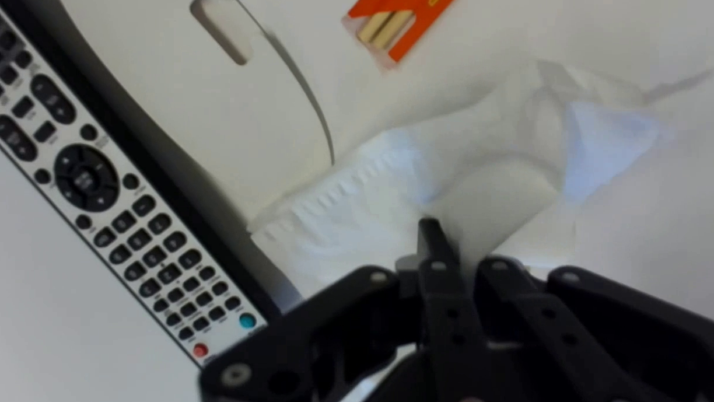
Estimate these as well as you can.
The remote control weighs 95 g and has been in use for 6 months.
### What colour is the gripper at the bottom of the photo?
The gripper is black.

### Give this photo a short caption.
Robot gripper holding a thin white sheet

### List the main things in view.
remote control, thin white sheet, white board with a slot, red-orange item, black gripper

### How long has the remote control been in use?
The remote control has been in use for 6 months.

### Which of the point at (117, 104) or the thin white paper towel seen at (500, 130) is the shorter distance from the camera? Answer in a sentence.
Measured from the camera, the closer of the point at (117, 104) and the thin white paper towel seen at (500, 130) is the thin white paper towel seen at (500, 130).

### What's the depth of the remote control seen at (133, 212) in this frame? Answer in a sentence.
Looking through the camera, the remote control seen at (133, 212) is about 18.9 cm away.

